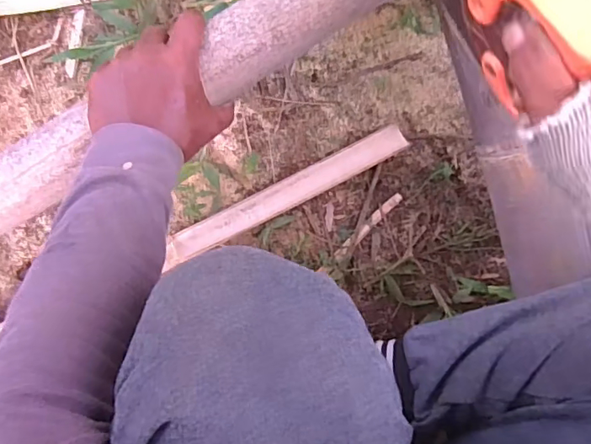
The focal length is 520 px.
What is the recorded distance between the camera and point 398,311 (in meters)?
0.618

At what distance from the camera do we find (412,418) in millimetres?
485

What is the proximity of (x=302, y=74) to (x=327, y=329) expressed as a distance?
0.432 meters

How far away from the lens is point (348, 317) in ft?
0.804

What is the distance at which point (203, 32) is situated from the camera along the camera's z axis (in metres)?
0.418

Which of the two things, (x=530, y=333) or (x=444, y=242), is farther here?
(x=444, y=242)

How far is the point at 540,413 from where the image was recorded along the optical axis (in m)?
0.435

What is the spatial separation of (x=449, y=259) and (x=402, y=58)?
0.766 ft

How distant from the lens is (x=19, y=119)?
577mm

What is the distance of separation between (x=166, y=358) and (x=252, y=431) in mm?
50

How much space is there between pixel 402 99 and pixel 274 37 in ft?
0.764

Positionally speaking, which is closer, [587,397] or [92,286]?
[92,286]

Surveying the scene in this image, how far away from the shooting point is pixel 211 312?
0.230m

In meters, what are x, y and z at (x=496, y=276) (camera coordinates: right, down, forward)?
(0.220, 0.061, 0.621)

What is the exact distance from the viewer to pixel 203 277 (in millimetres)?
248

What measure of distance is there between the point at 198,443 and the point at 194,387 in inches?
0.88

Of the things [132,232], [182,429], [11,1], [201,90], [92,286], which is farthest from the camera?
[11,1]

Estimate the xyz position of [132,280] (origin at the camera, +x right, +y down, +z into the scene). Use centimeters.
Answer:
(-10.2, 3.7, 31.6)

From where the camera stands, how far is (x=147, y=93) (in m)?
0.392

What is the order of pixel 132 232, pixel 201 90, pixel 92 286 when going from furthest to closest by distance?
pixel 201 90 → pixel 132 232 → pixel 92 286

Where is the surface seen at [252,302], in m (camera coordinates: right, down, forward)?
(-0.020, 0.035, 0.231)

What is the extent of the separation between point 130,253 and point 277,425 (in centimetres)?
16.3

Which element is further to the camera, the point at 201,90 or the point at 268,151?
the point at 268,151
